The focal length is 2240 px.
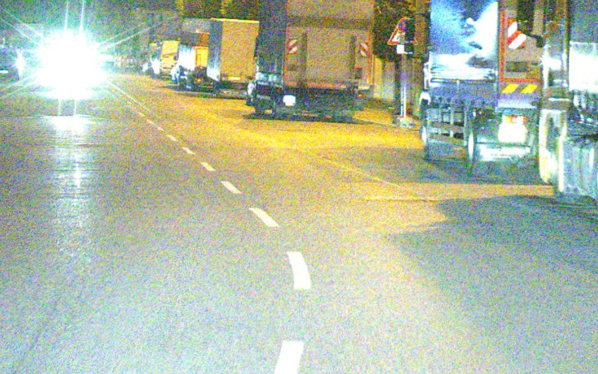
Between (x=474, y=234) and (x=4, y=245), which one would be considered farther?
(x=474, y=234)

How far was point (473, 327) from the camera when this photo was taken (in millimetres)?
13466

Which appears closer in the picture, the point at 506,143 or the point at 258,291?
the point at 258,291

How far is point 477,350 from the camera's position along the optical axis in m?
12.3

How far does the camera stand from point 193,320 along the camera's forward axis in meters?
13.6

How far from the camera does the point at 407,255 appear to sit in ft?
60.0

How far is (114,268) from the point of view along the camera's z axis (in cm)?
1685

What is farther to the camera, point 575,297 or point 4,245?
point 4,245

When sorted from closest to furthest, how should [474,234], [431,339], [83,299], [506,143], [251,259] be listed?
1. [431,339]
2. [83,299]
3. [251,259]
4. [474,234]
5. [506,143]

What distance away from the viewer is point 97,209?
23.4 meters

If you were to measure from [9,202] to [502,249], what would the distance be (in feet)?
24.6

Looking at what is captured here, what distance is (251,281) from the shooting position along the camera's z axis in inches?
628

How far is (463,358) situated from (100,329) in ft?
7.64

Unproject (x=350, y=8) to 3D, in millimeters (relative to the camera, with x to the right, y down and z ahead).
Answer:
(1473, -5136, 64717)

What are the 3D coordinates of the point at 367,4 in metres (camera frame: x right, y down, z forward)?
(1.96, -5.22, 64.71)

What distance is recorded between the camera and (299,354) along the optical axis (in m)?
12.2

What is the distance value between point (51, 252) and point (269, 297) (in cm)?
355

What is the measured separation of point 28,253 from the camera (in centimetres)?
1816

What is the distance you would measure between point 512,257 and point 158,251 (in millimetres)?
2886

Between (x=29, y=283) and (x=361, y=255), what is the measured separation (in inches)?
136

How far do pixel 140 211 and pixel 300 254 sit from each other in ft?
17.8

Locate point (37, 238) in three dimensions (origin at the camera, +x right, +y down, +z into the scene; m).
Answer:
(-2.26, 0.44, 19.47)

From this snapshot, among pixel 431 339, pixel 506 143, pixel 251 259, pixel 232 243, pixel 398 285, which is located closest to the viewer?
pixel 431 339
